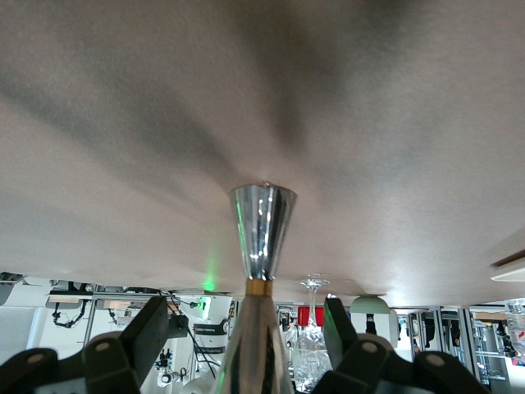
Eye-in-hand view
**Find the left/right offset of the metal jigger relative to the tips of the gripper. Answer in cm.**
0.6 cm right

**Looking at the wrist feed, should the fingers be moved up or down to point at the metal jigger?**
down

